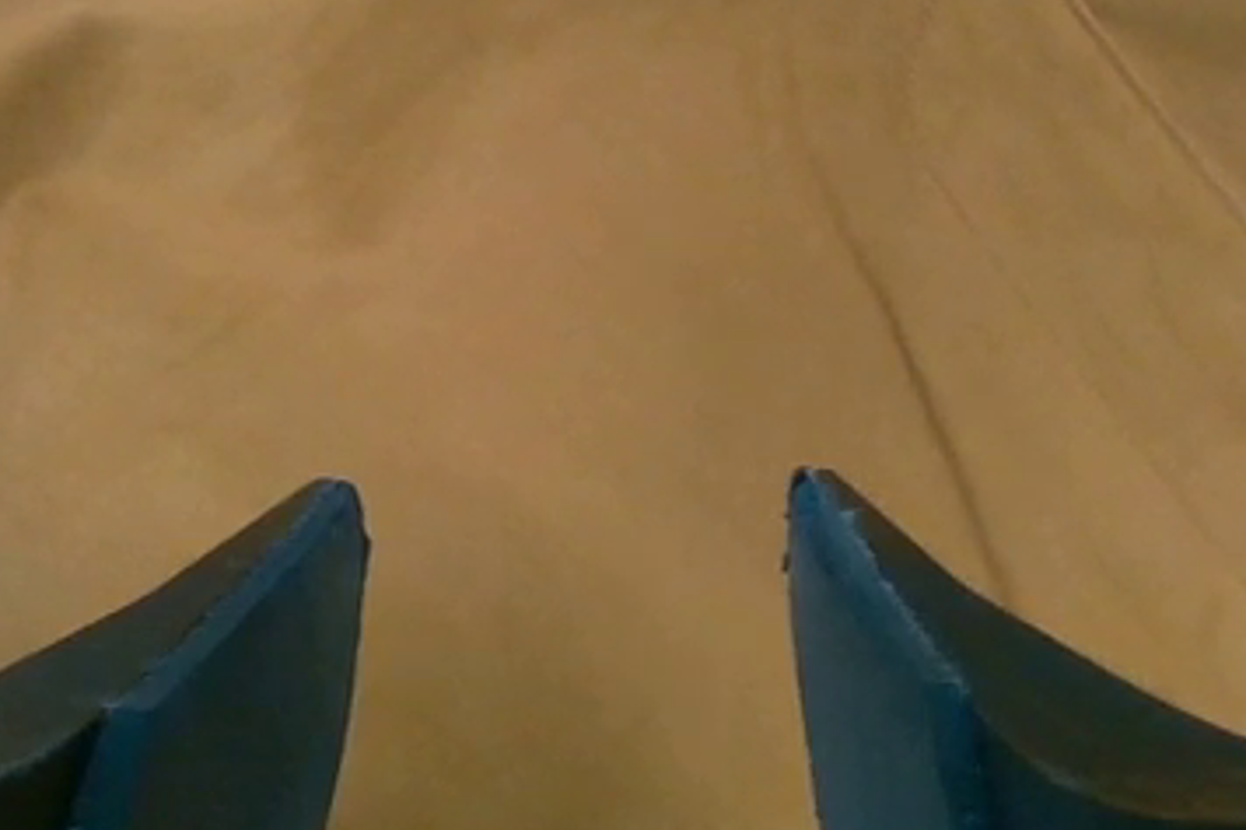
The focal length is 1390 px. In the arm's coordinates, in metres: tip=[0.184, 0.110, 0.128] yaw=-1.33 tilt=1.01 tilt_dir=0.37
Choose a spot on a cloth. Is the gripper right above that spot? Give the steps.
Cloth: pixel (1030, 1)
Where the gripper would land: (709, 502)
Offset right in the image ≈ 0.060 m
Offset up in the image ≈ 0.087 m
Image right, in the arm's axes = (cos(yaw), sin(yaw)) = (cos(-1.33), sin(-1.33)) = (0.238, -0.971)
Image up, in the arm's axes = (-sin(yaw), cos(yaw)) = (0.971, 0.238)
Move = offset right × image right + offset up × image up = 0.060 × (0.238, -0.971) + 0.087 × (0.971, 0.238) = (0.099, -0.038) m
Target = tip + move = (0.184, 0.110) + (0.099, -0.038) = (0.283, 0.072) m
Length of the move = √(0.099² + (-0.038)²) = 0.106 m
Lined up (within 0.02 m)? 0.106 ≥ 0.02, so no
